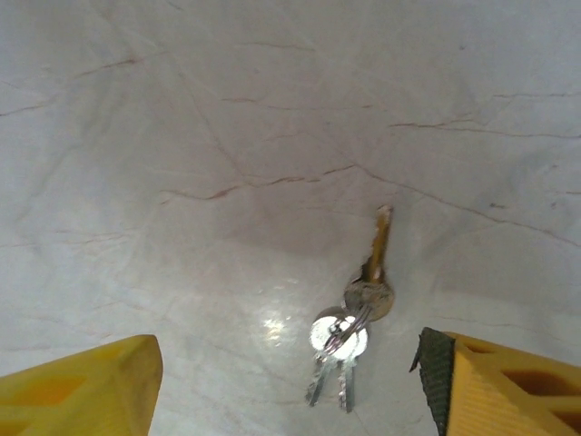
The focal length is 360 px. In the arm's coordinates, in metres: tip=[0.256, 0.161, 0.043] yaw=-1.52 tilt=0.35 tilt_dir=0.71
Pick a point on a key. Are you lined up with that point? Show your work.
Key: at (369, 288)
Going straight down, the gripper lands at: (312, 303)
Offset right in the image ≈ 0.019 m
Offset up in the image ≈ 0.008 m
Image right, in the arm's axes = (cos(yaw), sin(yaw)) = (cos(-1.52), sin(-1.52)) = (0.051, -0.999)
Image up, in the arm's axes = (-sin(yaw), cos(yaw)) = (0.999, 0.051)
Move = offset right × image right + offset up × image up = 0.019 × (0.051, -0.999) + 0.008 × (0.999, 0.051) = (0.009, -0.019) m
Target = tip + move = (0.256, 0.161) + (0.009, -0.019) = (0.265, 0.142) m
Length of the move = √(0.009² + (-0.019)²) = 0.021 m
Lined up (within 0.02 m)? 0.021 ≥ 0.02, so no
